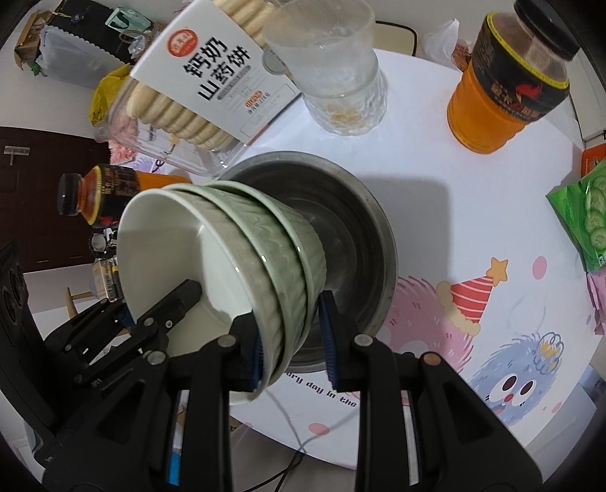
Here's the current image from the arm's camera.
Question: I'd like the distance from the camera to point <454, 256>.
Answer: 0.175 m

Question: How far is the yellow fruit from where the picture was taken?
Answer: I don't see a yellow fruit.

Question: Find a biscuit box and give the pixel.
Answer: <204, 83>

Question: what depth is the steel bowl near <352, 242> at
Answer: 0.198 m

